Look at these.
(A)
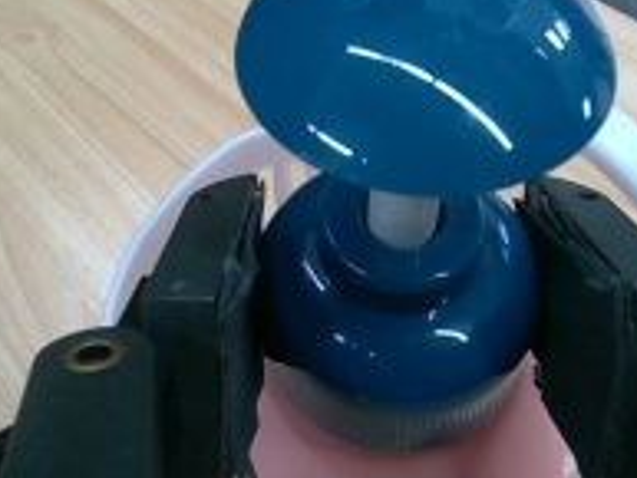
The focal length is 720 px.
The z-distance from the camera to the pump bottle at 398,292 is 7.6 cm.
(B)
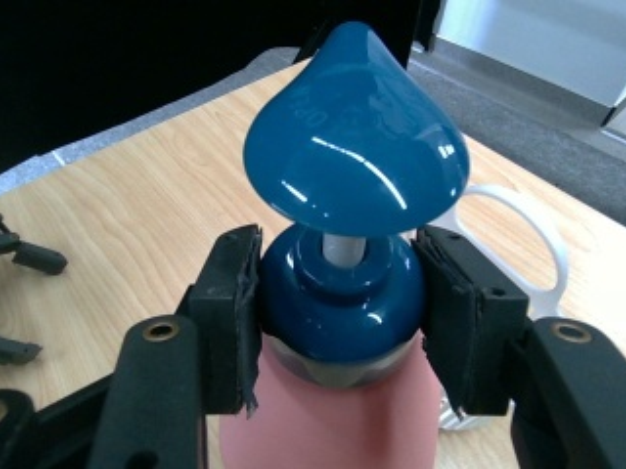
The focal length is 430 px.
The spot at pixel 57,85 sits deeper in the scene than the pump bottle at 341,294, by 106.0 cm.
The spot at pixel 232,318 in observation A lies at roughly 7.6 cm from the camera.
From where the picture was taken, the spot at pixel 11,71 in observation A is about 31.5 cm away.
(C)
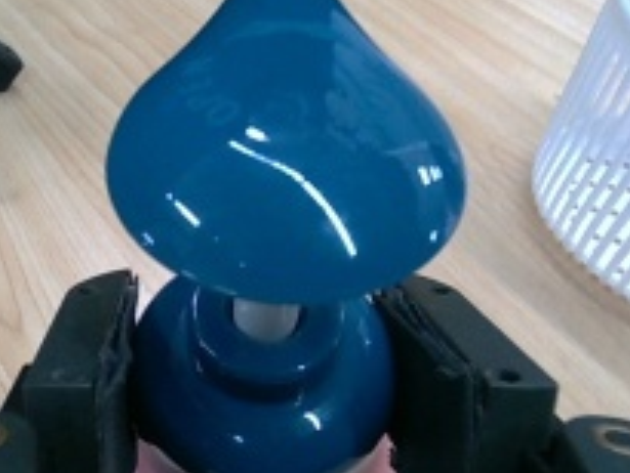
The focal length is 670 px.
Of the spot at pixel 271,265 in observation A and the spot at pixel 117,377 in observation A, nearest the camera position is the spot at pixel 117,377 in observation A.
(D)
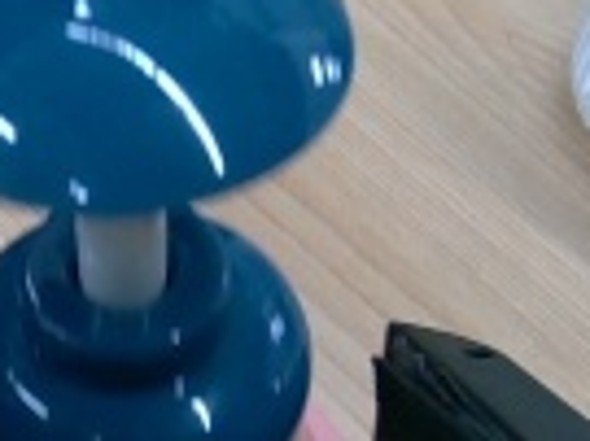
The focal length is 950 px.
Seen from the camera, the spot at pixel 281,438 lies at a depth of 8.7 cm.
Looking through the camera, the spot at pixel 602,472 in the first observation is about 7.9 cm away.
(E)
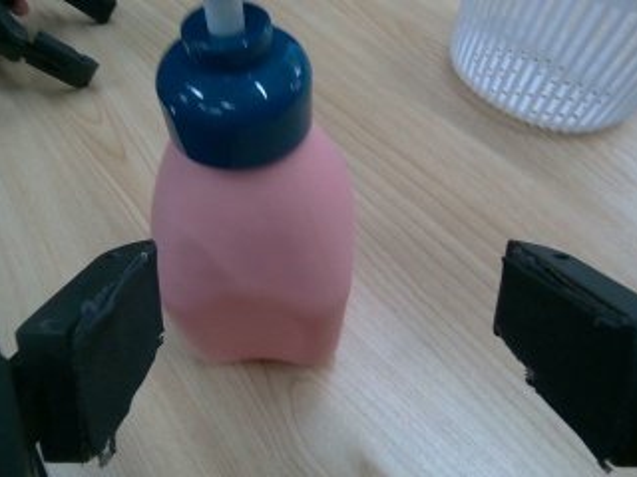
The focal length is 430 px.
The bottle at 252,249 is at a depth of 11.8 cm.
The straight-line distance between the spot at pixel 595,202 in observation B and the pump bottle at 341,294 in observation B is 147.6 cm.
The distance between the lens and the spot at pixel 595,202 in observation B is 128.7 cm.
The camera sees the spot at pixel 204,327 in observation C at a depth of 7.5 cm.
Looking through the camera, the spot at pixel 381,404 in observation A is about 8.0 cm away.
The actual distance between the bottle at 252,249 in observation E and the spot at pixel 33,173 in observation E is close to 20.7 cm.
